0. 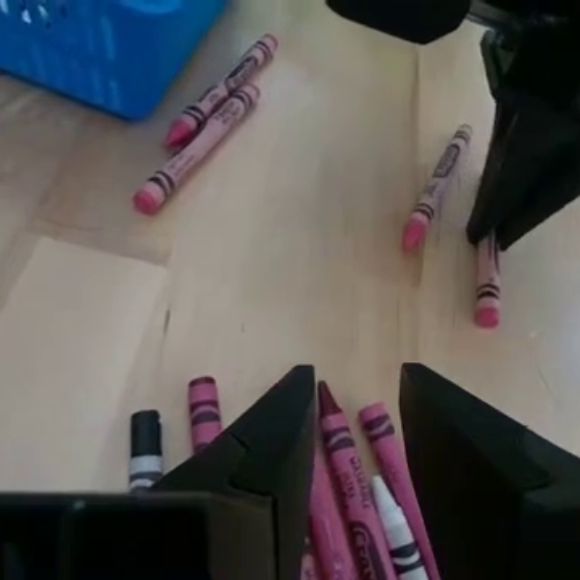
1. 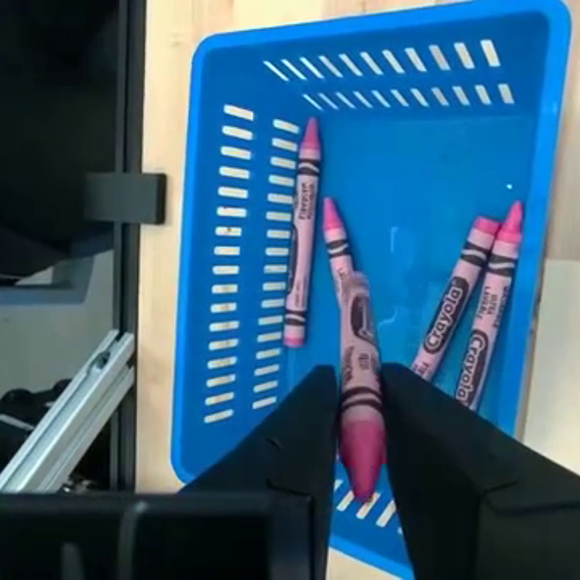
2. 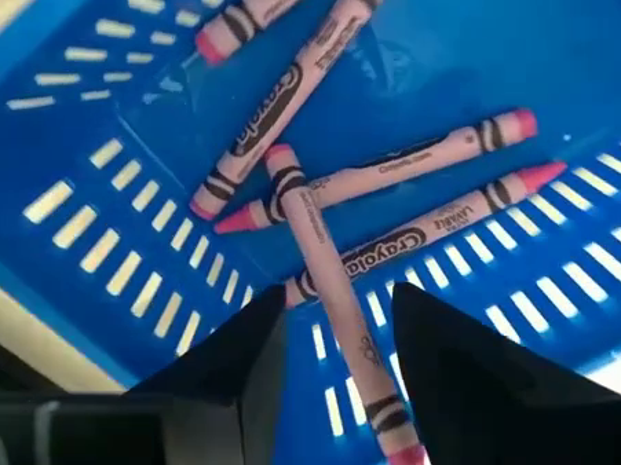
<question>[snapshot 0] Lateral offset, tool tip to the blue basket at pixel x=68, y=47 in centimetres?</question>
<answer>9.6 cm to the left</answer>
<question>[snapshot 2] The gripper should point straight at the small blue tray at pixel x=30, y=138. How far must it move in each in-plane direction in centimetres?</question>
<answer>6.5 cm to the left; 4.0 cm up</answer>
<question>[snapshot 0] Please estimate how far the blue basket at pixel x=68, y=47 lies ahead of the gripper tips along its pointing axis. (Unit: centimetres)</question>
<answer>10.1 cm</answer>
